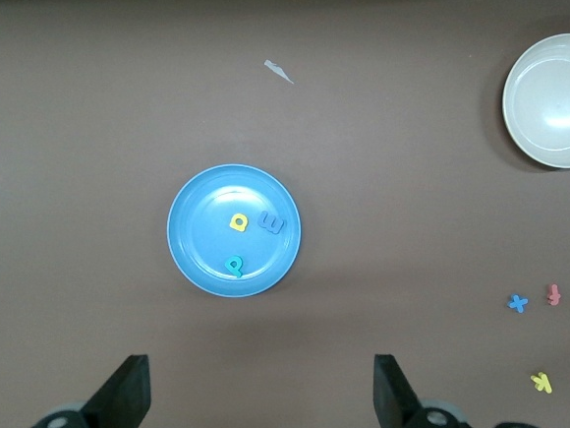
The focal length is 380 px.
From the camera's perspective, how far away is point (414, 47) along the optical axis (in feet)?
1.898

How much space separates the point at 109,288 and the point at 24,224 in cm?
16.3

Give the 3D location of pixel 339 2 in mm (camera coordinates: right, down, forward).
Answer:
(82, -319, 574)

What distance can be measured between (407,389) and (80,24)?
2.174 ft

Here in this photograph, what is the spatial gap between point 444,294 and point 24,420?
0.692 m

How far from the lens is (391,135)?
1.914 ft

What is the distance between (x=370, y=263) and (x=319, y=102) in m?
0.258

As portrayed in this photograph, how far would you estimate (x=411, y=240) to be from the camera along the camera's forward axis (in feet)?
1.936

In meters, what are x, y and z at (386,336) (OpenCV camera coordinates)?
(0.160, 0.194, 0.595)

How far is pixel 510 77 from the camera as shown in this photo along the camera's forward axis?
56.6 cm

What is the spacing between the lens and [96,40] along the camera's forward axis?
572 mm

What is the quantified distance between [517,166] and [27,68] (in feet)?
2.508

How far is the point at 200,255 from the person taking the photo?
57.8 centimetres

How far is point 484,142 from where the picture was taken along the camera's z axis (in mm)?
586

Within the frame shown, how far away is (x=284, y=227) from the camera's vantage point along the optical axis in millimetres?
578

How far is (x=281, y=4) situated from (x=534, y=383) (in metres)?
0.714

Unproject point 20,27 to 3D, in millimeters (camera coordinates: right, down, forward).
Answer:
(-396, -279, 570)

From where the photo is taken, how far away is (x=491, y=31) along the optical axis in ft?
1.898
